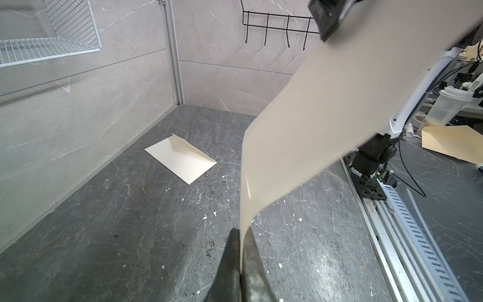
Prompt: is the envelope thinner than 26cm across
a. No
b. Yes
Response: b

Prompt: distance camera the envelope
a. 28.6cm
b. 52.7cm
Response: b

